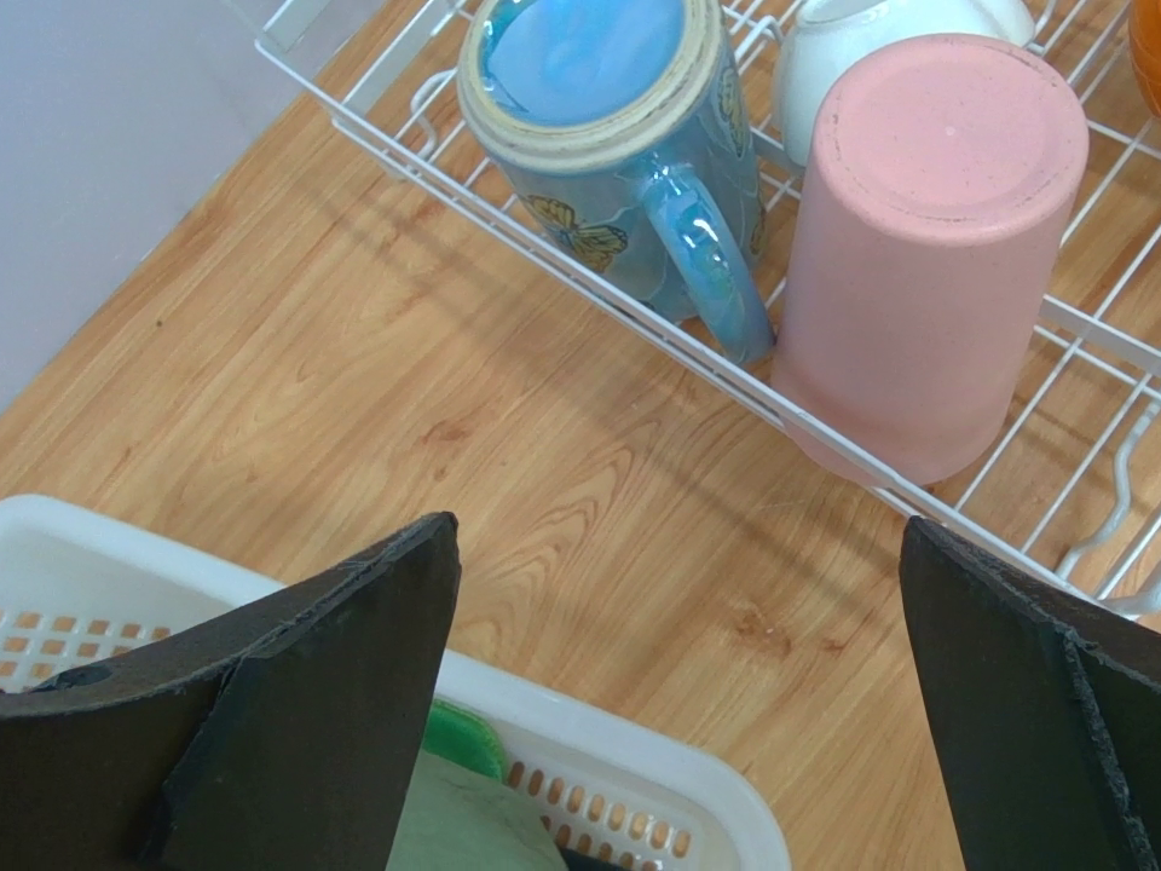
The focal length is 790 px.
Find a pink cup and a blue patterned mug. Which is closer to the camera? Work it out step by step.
Pink cup: pixel (934, 236), depth: about 17.2 cm
Blue patterned mug: pixel (598, 109), depth: about 22.2 cm
Depths: 17.2 < 22.2
Closer: pink cup
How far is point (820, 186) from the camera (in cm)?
18.5
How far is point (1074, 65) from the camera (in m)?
0.364
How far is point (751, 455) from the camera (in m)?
0.354
